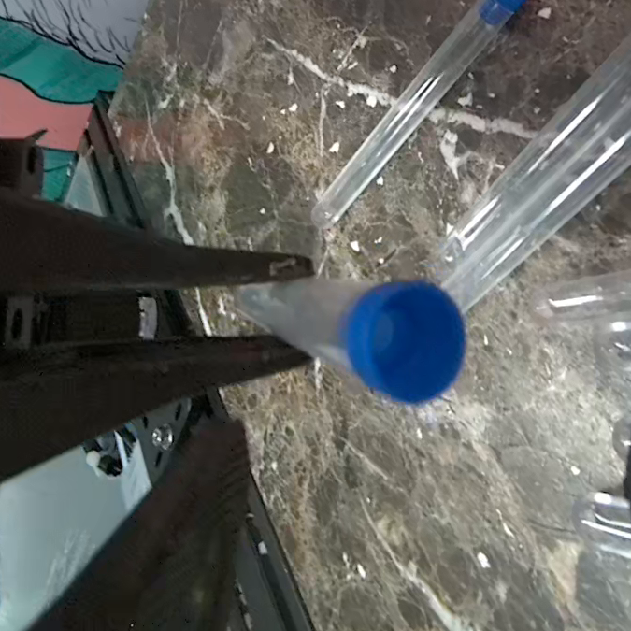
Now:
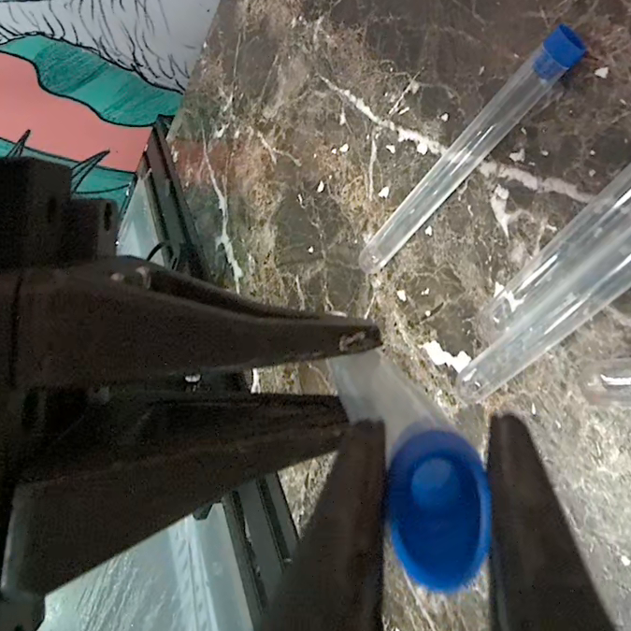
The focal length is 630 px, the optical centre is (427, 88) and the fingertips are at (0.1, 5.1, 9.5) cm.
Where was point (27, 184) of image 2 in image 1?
out of view
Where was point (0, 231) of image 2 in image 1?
out of view
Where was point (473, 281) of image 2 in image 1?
[425, 225]
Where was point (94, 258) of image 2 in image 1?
[15, 189]
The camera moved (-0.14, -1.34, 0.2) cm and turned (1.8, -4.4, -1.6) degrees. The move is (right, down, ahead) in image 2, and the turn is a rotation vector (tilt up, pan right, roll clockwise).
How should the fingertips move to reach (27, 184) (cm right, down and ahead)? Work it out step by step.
Same point in image 1: out of view, so can't triangulate
Estimated depth ≈ 14.9 cm
Right of the camera ≈ -9.5 cm
Down from the camera ≈ 2.1 cm
From the fingertips = (right, down, depth) - fingertips = (-9.5, 2.1, 14.9) - (0.1, 5.1, 9.5) = (-9.6, -3.0, 5.4) cm
Between the fingers? no
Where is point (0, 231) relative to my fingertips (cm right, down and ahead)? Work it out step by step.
Same point in image 1: out of view, so can't triangulate
Estimated depth ≈ 14.0 cm
Right of the camera ≈ -9.5 cm
Down from the camera ≈ 3.0 cm
From the fingertips = (right, down, depth) - fingertips = (-9.5, 3.0, 14.0) - (0.1, 5.1, 9.5) = (-9.6, -2.1, 4.5) cm
Between the fingers? no
